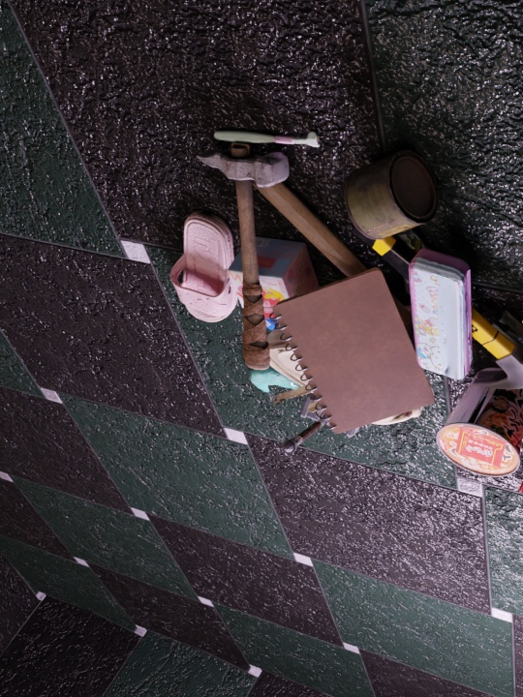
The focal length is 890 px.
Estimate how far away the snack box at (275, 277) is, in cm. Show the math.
Opposite edges: (236, 295), (308, 250)
Physical size ≈ 12.2 cm
Apparent size = sqrt((308 - 236)^2 + (295 - 250)^2) = 85 px
Depth = focal length * physical size / apparent size = 890 * 12.2 / 85 = 127.7 cm
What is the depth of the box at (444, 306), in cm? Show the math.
Opposite edges: (439, 252), (440, 375)
Physical size ≈ 15.7 cm
Apparent size = sqrt((440 - 439)^2 + (375 - 252)^2) = 123 px
Depth = focal length * physical size / apparent size = 890 * 15.7 / 123 = 113.6 cm
